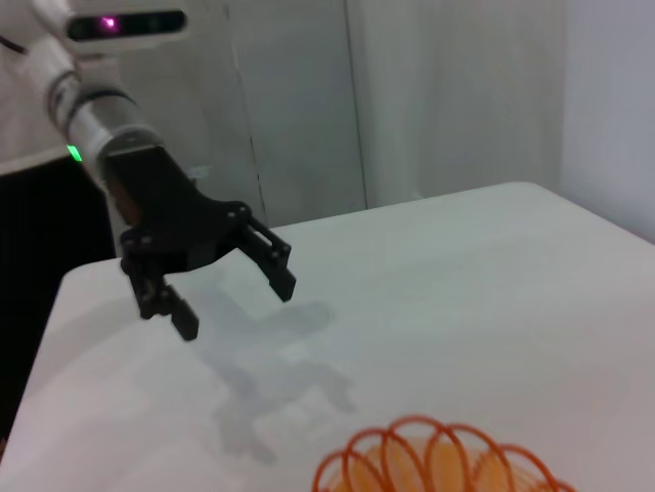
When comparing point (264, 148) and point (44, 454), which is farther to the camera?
point (264, 148)

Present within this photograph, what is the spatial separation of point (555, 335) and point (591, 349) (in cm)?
3.0

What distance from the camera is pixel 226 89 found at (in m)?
2.281

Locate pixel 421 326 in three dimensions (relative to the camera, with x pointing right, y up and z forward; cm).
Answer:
(7.6, -6.9, 54.5)

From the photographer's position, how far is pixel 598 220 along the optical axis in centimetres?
71.6

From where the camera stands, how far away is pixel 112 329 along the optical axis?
58.5cm

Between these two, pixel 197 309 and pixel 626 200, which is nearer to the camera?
pixel 197 309

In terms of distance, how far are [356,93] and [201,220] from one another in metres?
2.060

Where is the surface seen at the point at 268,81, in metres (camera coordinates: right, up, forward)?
(-0.245, 0.616, 2.308)

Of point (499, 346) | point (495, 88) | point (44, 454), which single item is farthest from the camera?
point (495, 88)

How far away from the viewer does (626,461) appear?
15.23 inches

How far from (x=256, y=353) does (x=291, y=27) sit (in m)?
1.944

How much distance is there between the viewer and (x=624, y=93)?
27.27 inches

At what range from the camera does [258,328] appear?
0.563 m

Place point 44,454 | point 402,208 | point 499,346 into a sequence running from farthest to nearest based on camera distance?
1. point 402,208
2. point 499,346
3. point 44,454

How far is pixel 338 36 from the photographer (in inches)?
90.62

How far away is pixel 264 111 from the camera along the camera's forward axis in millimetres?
2339

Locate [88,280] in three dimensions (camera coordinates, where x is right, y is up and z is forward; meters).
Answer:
(-0.270, -0.036, 0.685)

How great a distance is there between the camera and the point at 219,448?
42.7cm

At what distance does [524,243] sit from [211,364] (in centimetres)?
36.3

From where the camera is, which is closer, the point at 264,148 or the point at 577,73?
the point at 577,73

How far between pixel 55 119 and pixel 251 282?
26.4 centimetres

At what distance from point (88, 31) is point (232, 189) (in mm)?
2033
